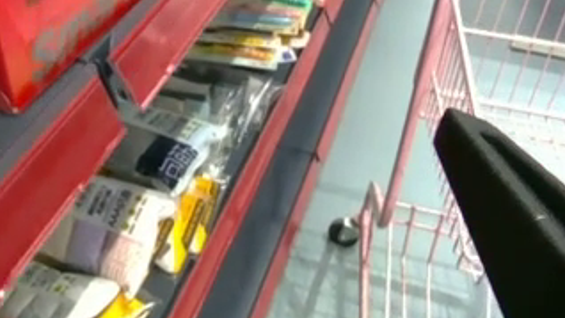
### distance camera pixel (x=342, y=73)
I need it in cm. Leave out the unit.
167.0

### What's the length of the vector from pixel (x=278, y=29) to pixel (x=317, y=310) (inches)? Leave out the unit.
23.6

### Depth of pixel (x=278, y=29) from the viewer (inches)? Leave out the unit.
42.8

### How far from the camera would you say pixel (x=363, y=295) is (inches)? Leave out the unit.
46.2

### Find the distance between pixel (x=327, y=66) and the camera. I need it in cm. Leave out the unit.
167.2

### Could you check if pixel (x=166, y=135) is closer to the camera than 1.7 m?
Yes

